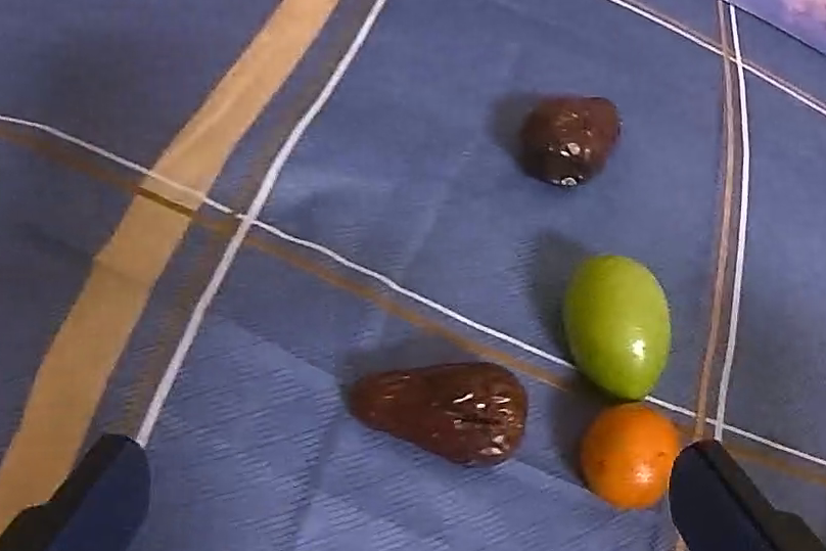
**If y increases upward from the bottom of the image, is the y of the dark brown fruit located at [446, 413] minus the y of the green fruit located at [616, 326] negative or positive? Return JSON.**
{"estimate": "negative"}

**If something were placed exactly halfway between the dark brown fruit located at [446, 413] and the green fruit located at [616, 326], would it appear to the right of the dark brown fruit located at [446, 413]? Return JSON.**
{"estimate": "yes"}

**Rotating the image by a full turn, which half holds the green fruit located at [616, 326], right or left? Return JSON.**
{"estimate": "right"}

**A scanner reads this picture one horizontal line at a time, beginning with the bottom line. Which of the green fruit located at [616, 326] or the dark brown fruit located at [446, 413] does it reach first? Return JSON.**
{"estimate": "the dark brown fruit"}

